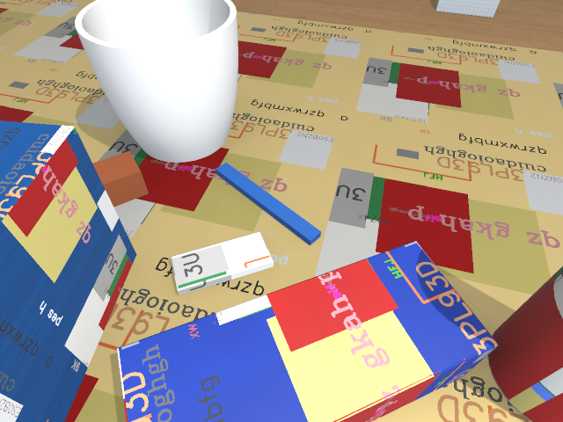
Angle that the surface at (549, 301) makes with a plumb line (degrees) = 0
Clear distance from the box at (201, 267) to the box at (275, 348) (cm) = 4
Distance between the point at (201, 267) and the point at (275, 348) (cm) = 8
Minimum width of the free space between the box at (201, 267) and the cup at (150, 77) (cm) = 8
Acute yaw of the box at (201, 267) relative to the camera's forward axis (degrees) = 69
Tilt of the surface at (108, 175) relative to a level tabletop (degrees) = 0
